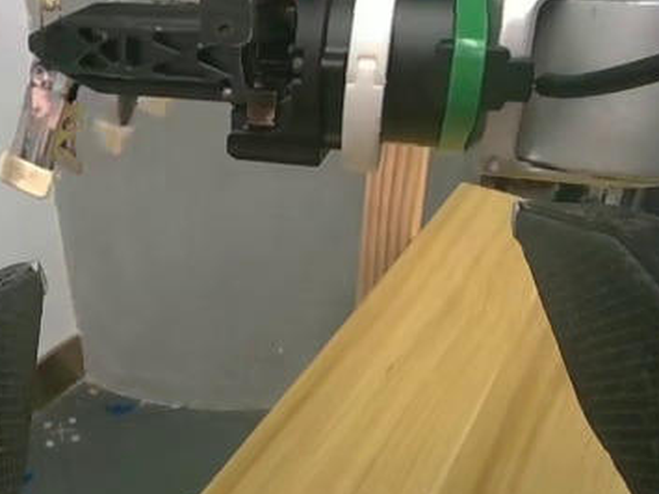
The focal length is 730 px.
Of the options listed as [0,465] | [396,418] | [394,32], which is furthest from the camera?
[396,418]

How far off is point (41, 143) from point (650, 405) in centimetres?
19.6

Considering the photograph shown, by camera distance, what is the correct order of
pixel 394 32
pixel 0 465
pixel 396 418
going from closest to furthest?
1. pixel 0 465
2. pixel 394 32
3. pixel 396 418

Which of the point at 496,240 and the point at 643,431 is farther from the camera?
the point at 496,240

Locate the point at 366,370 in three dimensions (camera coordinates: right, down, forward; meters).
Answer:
(0.020, 0.071, 0.433)

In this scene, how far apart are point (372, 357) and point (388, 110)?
0.261 meters

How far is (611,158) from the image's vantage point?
0.698 feet

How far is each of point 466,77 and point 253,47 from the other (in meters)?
0.056

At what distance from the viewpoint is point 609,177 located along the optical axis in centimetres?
21.8

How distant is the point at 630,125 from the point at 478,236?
0.323 metres

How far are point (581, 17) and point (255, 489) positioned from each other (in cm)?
26.7

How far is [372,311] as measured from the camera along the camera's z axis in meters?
0.475

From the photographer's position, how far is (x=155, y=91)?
209mm

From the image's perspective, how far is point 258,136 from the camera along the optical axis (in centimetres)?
20.7

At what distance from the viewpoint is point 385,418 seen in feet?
1.326

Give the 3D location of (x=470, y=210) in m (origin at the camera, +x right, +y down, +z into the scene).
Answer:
(0.101, -0.027, 0.553)

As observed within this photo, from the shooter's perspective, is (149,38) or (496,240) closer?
(149,38)

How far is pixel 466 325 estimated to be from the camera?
18.20 inches

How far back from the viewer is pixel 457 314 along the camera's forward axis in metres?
0.470

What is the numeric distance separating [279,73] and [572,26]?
7.8 centimetres

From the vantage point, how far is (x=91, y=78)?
0.688ft

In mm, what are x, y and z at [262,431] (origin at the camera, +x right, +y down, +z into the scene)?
(-37, 100, 400)
